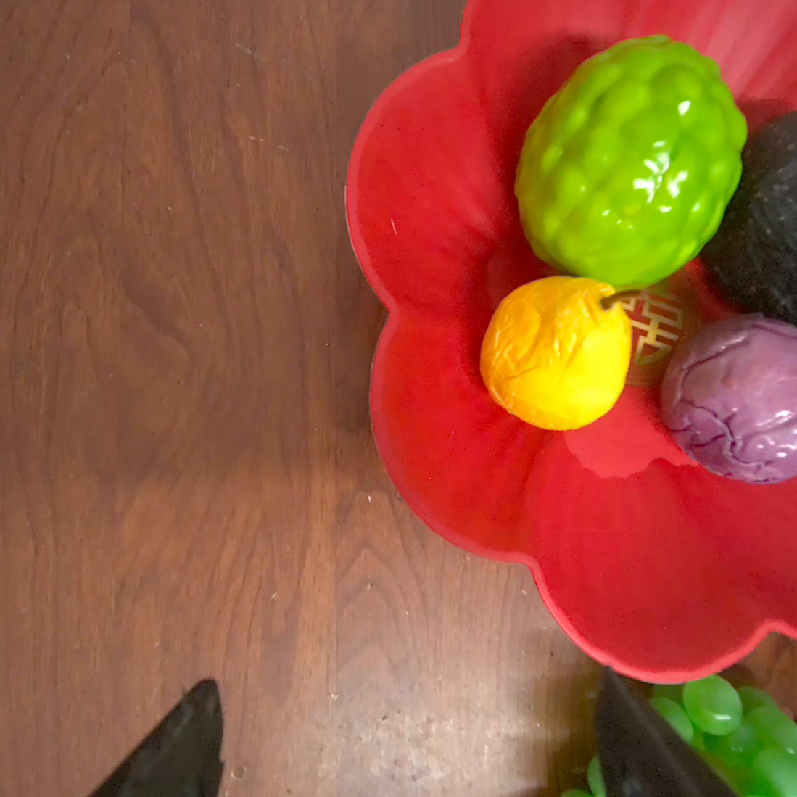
**If the bumpy green ball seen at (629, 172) were dragged vertically to the bottom of the photo, would the bottom-left quarter contain it?**
No

**Suppose the gripper picks items starting from the bottom of the frame and working up. Which of the yellow lemon or the bumpy green ball does it pick second?**
The bumpy green ball

